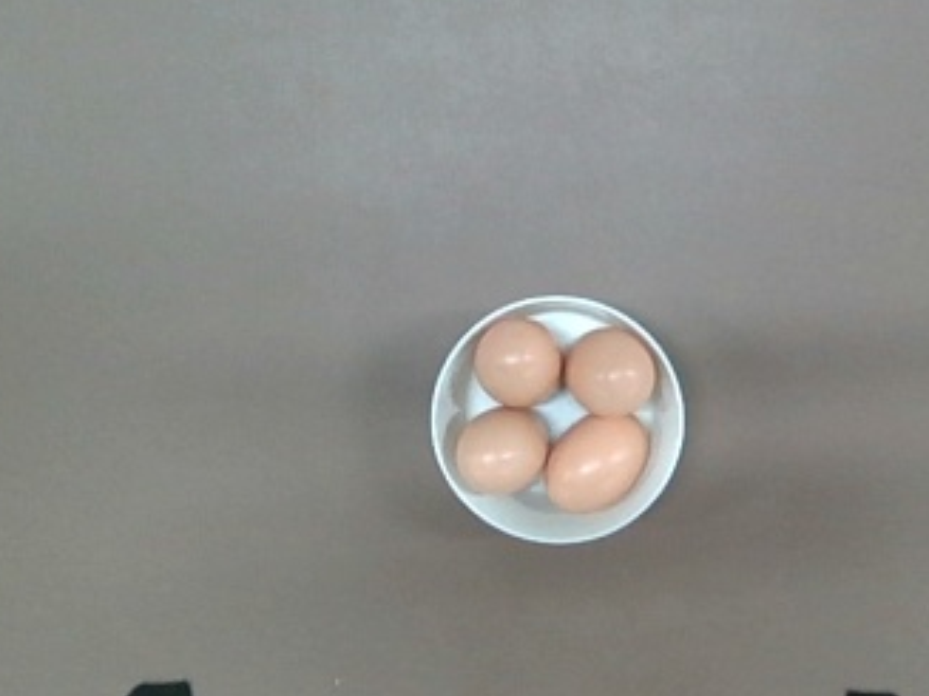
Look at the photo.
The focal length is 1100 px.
Side to side, the width of the egg at 598,458 is about 0.055 m.
The breadth of the white bowl is about 0.120 m.
The photo places the egg at 598,458 at a depth of 0.516 m.
